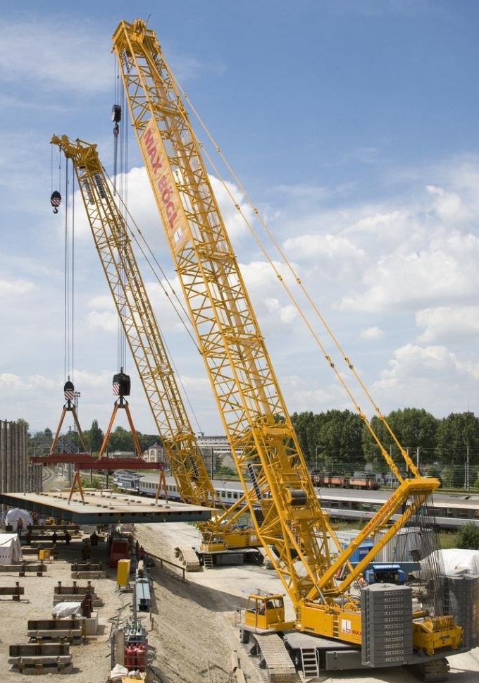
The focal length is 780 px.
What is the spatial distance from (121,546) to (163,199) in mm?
18542

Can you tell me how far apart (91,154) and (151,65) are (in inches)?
710

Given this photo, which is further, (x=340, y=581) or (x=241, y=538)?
(x=241, y=538)

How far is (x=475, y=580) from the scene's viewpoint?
94.7ft

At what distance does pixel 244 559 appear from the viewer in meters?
54.4

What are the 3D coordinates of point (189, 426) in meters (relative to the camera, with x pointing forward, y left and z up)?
(60.81, 3.93, -6.64)

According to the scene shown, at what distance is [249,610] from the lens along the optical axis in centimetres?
3211

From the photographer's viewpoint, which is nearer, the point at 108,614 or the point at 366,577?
the point at 108,614

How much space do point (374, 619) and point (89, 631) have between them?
9.54m

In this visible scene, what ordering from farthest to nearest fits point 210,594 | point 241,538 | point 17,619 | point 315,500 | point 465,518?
point 465,518
point 241,538
point 210,594
point 315,500
point 17,619

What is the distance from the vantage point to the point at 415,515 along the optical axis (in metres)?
29.7

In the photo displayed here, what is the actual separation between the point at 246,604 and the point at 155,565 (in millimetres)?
7738

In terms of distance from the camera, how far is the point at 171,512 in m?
43.1

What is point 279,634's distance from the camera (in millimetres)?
31023

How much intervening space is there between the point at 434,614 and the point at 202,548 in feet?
90.8

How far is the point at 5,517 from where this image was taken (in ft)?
187

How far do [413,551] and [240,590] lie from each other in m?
16.9

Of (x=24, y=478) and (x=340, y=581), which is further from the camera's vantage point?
(x=24, y=478)

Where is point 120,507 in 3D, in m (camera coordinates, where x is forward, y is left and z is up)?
(44.94, 6.83, -9.51)

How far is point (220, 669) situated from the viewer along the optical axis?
2786cm

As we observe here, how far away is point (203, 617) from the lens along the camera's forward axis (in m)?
36.0

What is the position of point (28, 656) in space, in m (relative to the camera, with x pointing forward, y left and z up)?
(22.77, 6.12, -9.13)

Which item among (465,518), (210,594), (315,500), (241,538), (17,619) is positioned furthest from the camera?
(465,518)
